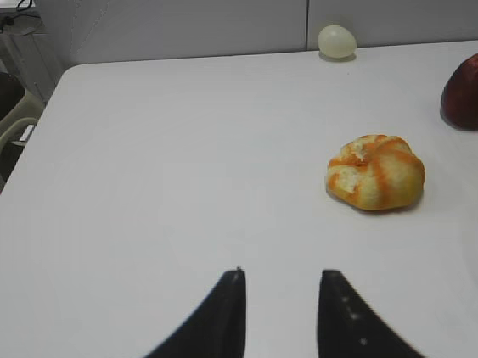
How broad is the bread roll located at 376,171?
Maybe 3.7 in.

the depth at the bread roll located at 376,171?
Depth: 15.6 in.

